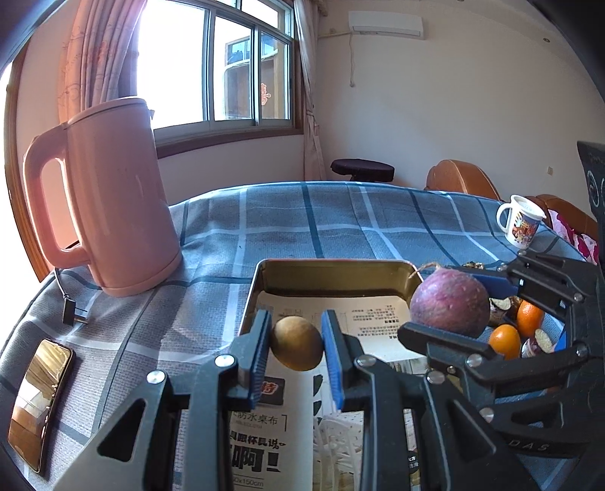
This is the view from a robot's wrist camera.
Camera-to-surface at (x=216, y=165) range? I need it in mm.

1254 millimetres

Camera-to-surface at (x=406, y=382) range? I need it in mm.

68 millimetres

So which is further, the surface at (x=358, y=449) or the surface at (x=375, y=369)?

the surface at (x=358, y=449)

Next, the distance between the surface at (x=166, y=346) and the surface at (x=216, y=165). I need it in mm.

1305 millimetres

Depth to the surface at (x=353, y=446), please. I need it in mm.

109 millimetres

Give me the depth of the surface at (x=166, y=346). I need it in mm.

175 millimetres

